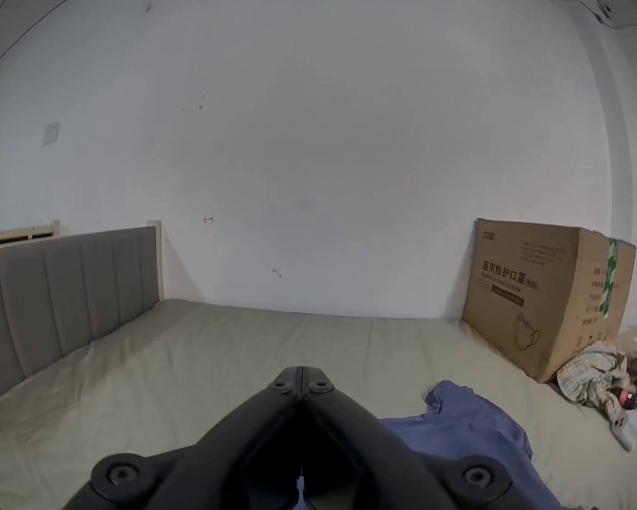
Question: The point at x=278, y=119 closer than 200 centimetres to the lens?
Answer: yes

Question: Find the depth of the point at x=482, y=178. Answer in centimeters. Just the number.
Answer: 107.3

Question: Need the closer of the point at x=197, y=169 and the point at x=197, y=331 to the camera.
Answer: point at x=197, y=331

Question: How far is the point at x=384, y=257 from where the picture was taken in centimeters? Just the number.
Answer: 113.4

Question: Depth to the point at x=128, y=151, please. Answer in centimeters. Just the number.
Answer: 104.3

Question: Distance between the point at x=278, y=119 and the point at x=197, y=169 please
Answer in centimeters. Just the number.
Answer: 44.1

